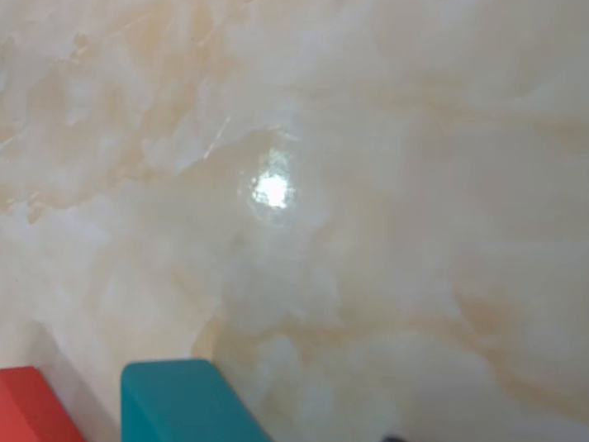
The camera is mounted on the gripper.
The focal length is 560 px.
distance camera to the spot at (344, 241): 11.9 cm
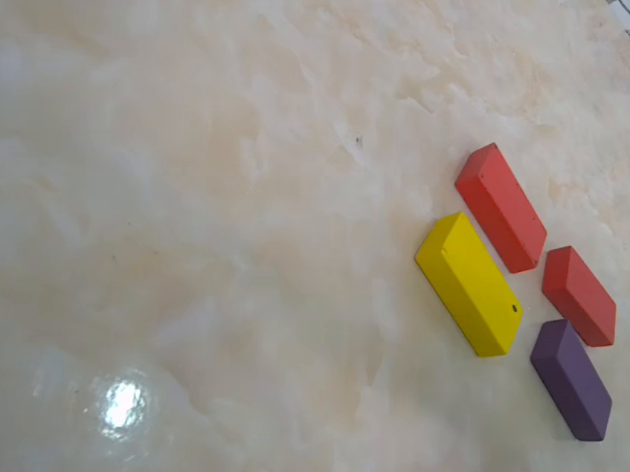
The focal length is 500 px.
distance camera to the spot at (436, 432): 20.8 cm
